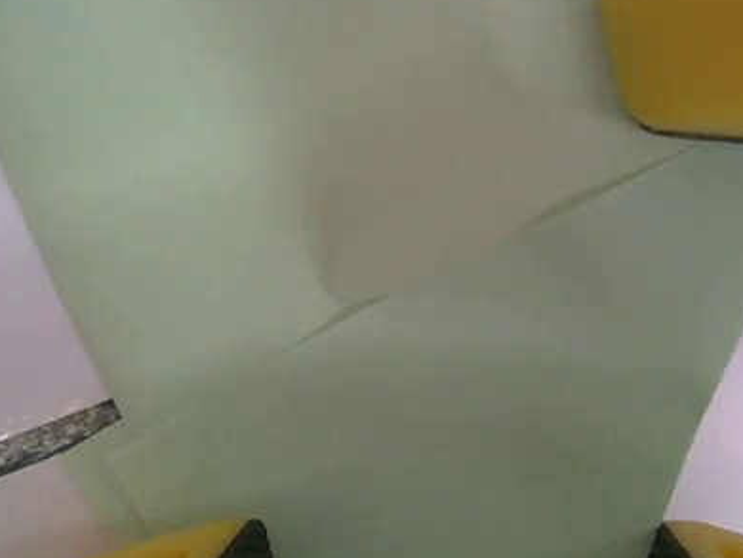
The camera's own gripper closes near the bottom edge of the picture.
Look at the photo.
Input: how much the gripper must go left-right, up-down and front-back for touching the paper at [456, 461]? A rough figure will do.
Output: Left by 0mm, up by 3mm, forward by 14mm.
